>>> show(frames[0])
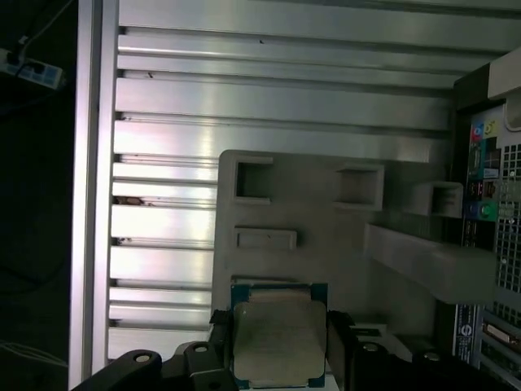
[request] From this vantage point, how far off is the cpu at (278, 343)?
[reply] ~14.3 centimeters
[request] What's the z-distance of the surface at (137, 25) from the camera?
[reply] ~29.8 centimeters
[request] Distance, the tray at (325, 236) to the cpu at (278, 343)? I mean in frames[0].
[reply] ~17.3 centimeters
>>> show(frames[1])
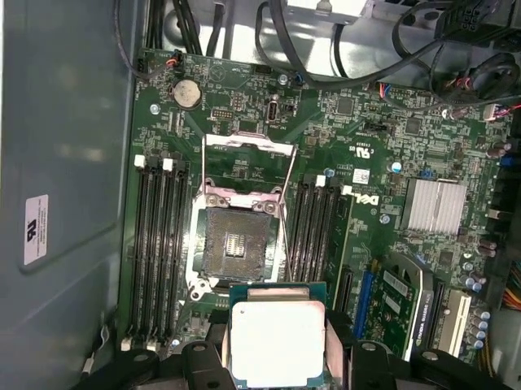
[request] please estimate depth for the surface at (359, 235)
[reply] ~27.2 centimeters
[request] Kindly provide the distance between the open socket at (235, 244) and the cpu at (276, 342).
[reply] ~12.7 centimeters
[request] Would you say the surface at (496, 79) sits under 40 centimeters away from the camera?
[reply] yes
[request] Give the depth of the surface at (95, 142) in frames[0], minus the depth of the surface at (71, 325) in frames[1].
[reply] 10.7 centimeters
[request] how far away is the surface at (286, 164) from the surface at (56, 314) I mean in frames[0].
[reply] ~120.8 centimeters
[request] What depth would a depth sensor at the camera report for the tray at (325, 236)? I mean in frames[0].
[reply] ~30.5 centimeters
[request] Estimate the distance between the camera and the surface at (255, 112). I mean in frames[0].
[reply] ~30.4 centimeters
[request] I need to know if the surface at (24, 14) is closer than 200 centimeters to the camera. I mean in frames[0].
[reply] yes
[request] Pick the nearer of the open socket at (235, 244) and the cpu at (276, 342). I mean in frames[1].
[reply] the cpu
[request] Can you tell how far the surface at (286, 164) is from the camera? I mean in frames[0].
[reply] ~30.1 centimeters
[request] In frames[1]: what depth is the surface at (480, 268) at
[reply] ~28.2 centimeters
